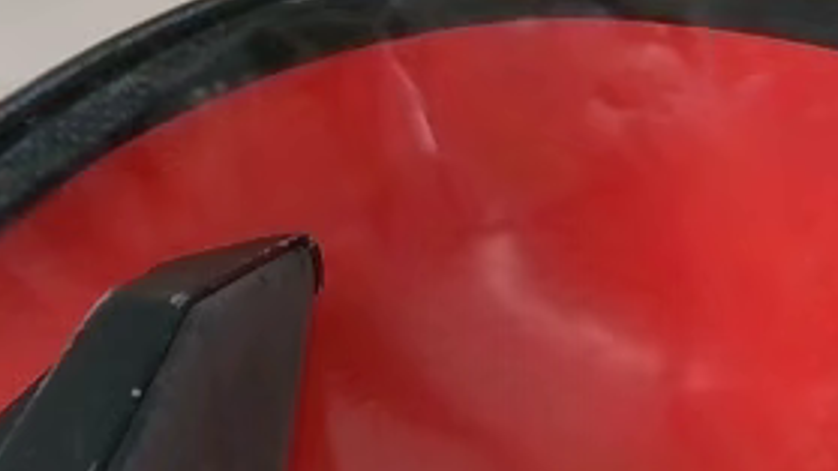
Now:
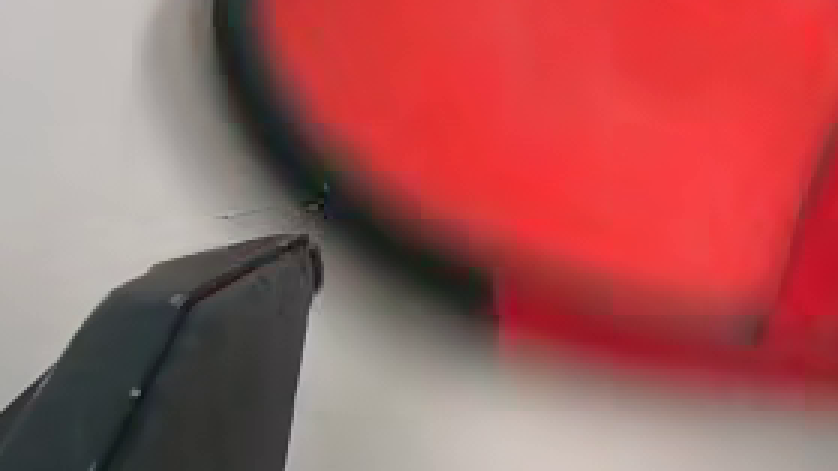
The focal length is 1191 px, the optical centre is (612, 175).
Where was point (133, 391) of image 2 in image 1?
on the gripper
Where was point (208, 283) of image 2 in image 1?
on the gripper
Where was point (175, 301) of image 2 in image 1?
on the gripper
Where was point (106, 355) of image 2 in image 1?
on the gripper
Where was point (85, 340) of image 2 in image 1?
on the gripper
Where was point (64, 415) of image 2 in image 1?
on the gripper
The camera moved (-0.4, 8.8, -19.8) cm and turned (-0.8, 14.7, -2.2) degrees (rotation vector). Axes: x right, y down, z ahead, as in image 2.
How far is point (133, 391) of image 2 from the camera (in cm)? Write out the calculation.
In image 1: it moves with the camera, so can't triangulate
Estimated depth ≈ 6.8 cm
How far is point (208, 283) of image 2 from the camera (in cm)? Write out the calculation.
In image 1: it moves with the camera, so can't triangulate
Estimated depth ≈ 8.0 cm
